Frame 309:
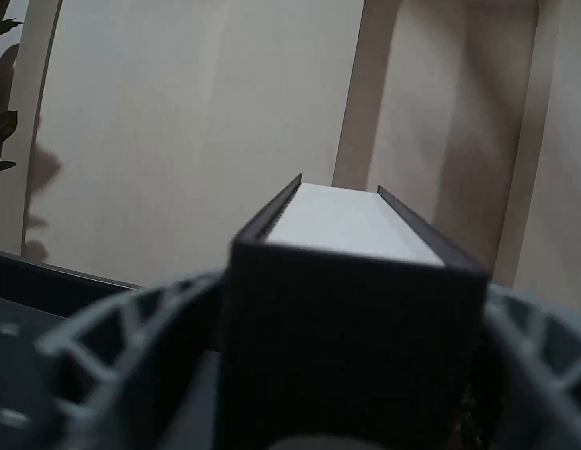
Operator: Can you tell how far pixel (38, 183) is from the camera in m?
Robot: Roughly 1.67 m.
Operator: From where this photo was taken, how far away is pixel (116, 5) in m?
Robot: The camera is 1.51 m from pixel (116, 5).
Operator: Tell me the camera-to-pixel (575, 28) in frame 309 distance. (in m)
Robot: Roughly 1.25 m from the viewpoint.
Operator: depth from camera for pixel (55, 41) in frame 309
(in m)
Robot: Somewhere near 1.55 m.
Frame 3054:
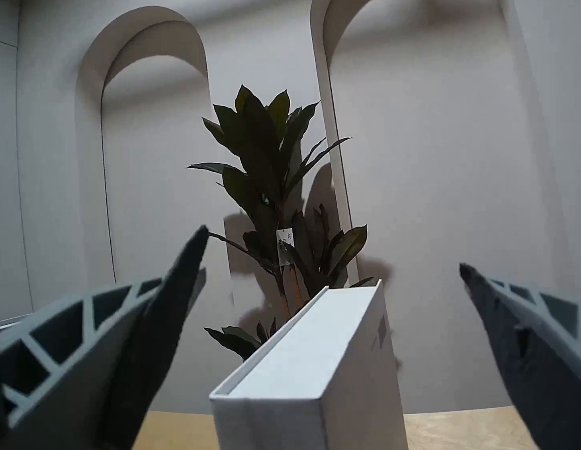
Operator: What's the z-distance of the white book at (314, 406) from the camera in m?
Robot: Roughly 0.12 m.
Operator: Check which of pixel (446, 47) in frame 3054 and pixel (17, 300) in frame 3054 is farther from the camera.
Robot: Looks like pixel (17, 300) in frame 3054.
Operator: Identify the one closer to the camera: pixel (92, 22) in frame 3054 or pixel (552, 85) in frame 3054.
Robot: The nearer one is pixel (552, 85) in frame 3054.
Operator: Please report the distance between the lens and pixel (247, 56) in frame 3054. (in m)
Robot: 1.58 m or so.
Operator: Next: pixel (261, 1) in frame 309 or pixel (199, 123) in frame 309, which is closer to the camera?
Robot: Pixel (261, 1) in frame 309, by the look of it.
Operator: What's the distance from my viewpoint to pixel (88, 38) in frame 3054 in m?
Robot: It's roughly 1.87 m from the lens.
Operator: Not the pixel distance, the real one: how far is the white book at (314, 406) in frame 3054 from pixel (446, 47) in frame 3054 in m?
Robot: It's about 1.70 m.
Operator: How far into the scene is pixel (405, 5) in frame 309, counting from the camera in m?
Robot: Approximately 1.46 m.
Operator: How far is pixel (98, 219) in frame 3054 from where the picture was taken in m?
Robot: Around 2.04 m.
